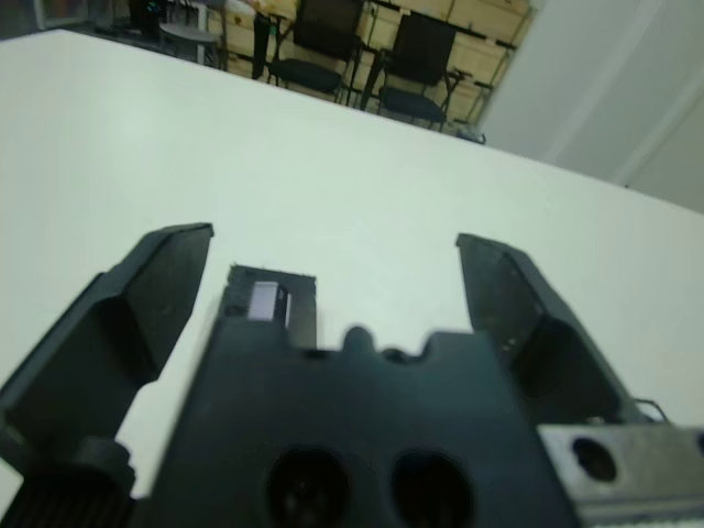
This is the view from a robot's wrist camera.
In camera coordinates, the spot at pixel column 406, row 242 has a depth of 1.0 ft.
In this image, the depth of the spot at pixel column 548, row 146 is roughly 7.7 ft.
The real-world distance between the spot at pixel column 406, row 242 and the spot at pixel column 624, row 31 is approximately 8.8 ft.
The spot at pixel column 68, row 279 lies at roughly 0.6 ft from the camera.
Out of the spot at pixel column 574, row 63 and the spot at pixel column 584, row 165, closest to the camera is the spot at pixel column 574, row 63.
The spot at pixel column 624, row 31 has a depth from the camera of 6.1 ft.
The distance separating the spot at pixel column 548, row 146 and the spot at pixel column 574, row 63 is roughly 1.8 ft.
